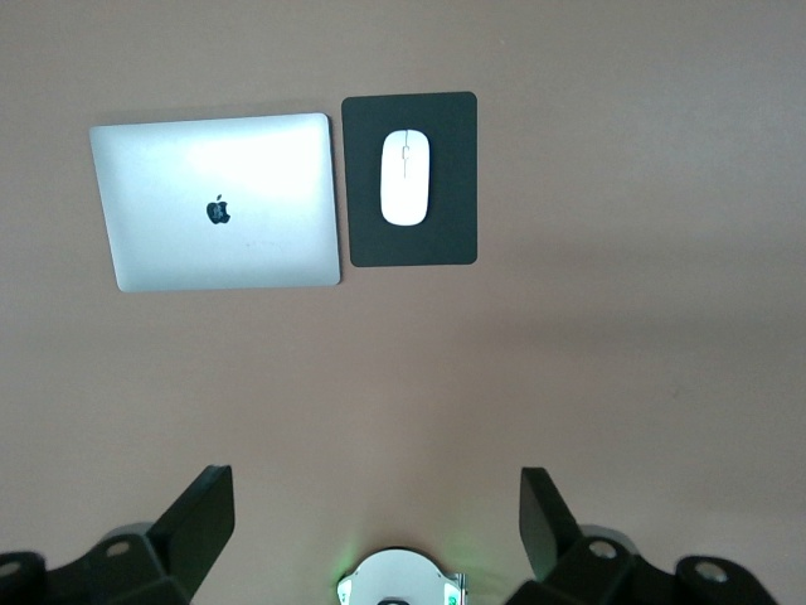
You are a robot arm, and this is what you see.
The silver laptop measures 8.3 inches across.
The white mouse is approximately 2.2 inches in width.
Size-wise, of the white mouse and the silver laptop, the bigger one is the silver laptop.
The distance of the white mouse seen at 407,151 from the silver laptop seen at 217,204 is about 9.9 inches.
